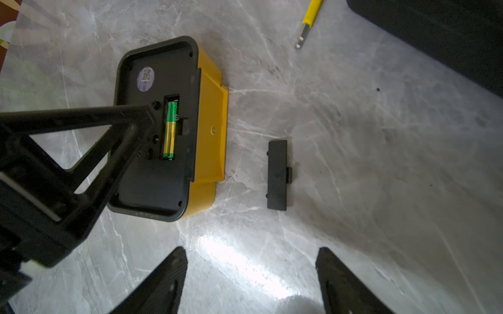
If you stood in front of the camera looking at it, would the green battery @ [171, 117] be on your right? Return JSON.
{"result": "yes"}

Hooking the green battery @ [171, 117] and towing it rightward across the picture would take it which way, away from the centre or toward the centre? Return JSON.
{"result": "toward the centre"}

